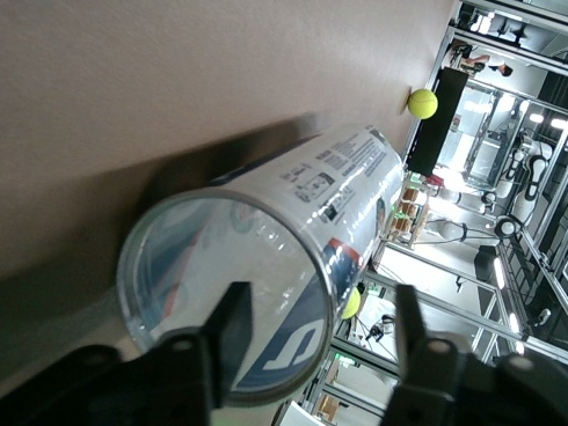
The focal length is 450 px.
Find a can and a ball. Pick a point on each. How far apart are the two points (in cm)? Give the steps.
Can: at (290, 223), depth ≈ 13.9 cm
Ball: at (423, 102), depth ≈ 100.2 cm
Difference across the image ≈ 22.5 cm
Depth difference = 100.2 − 13.9 = 86.3 cm
Distance = √(difference across the image² + depth difference²) = √(22.5² + 86.3²) = 89.2 cm
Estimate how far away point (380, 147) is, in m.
0.266
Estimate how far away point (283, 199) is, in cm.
14.8
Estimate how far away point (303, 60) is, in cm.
25.0
